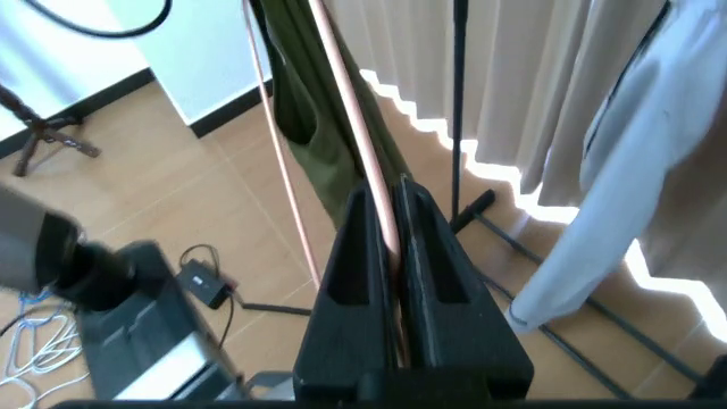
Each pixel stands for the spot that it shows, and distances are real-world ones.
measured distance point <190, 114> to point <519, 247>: 68 inches
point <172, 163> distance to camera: 72 inches
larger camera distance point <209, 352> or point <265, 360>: point <265, 360>
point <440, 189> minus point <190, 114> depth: -24 inches
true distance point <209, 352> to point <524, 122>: 41 inches
